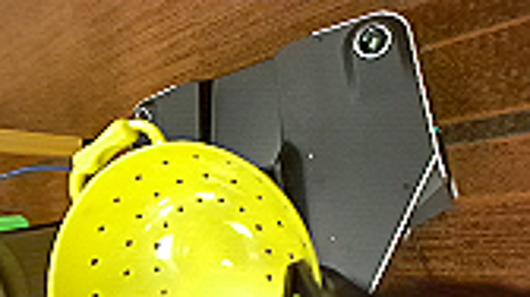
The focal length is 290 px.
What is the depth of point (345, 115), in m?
0.461
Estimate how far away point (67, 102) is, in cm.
133.0
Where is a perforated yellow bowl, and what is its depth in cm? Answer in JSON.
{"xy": [184, 225], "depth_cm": 14.8}
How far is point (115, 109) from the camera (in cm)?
114.6
